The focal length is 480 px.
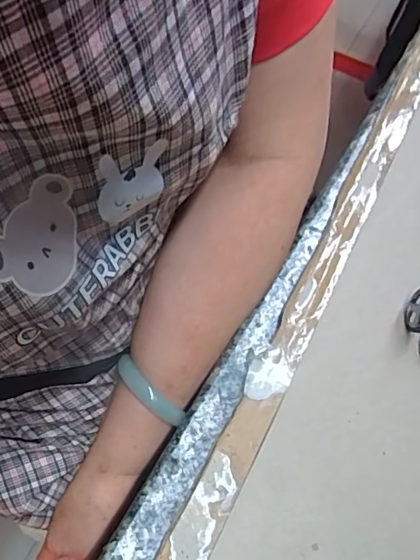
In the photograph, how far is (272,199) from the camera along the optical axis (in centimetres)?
30.7

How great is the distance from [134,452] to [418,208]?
26.0cm

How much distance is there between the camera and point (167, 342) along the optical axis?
0.993ft

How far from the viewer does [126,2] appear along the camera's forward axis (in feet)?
0.584

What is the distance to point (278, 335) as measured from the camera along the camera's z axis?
0.315m

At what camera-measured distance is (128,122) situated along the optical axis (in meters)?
0.194

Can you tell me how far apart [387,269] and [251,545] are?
20.7 cm

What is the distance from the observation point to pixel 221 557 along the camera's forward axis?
0.234 meters

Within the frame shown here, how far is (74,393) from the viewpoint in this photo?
12.30 inches

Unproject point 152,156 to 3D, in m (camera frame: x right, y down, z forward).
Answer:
(-0.027, -0.049, 0.225)

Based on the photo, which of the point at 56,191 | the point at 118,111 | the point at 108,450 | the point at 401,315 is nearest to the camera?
the point at 118,111

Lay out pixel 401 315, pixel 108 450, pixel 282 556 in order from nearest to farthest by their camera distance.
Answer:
pixel 282 556 < pixel 108 450 < pixel 401 315

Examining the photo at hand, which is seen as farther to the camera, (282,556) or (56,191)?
(282,556)

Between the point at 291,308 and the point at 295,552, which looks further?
the point at 291,308

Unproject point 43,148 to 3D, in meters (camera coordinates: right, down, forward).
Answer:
(-0.065, -0.047, 0.193)

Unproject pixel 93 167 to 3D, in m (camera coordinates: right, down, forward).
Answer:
(-0.050, -0.043, 0.211)

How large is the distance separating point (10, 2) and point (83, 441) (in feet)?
0.894

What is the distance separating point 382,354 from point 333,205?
0.113m

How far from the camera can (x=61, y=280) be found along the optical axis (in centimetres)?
21.7

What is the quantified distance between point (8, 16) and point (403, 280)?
0.939 ft

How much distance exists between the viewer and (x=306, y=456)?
10.77 inches

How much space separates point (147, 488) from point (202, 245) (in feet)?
0.488

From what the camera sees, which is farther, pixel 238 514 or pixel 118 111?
pixel 238 514
